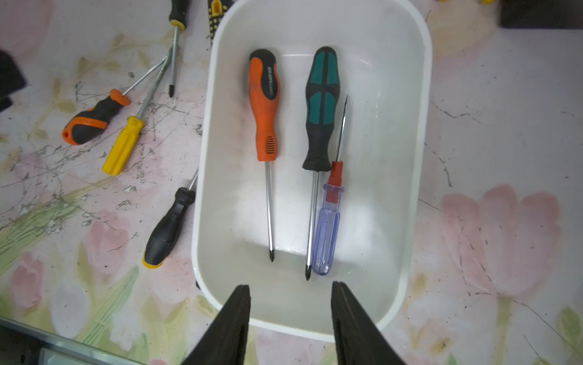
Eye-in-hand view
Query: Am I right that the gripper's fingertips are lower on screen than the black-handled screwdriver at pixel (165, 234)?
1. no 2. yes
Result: 2
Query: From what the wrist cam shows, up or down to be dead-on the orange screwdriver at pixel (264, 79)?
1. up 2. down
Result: 1
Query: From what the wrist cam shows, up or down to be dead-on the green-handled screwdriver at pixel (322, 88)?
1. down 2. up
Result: 2
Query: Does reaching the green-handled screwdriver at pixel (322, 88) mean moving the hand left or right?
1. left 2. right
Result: 2
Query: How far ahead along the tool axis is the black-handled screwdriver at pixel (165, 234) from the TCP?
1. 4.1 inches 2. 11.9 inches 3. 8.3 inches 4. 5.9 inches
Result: 1
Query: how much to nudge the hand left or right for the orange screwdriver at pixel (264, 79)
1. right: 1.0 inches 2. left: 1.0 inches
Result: 2
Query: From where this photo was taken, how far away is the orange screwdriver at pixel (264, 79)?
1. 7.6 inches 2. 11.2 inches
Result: 1
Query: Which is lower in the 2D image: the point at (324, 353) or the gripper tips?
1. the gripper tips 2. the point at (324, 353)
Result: 2
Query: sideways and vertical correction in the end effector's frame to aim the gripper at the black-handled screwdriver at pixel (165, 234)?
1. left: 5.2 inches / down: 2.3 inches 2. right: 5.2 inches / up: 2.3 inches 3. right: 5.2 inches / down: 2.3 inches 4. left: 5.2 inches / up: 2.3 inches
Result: 1
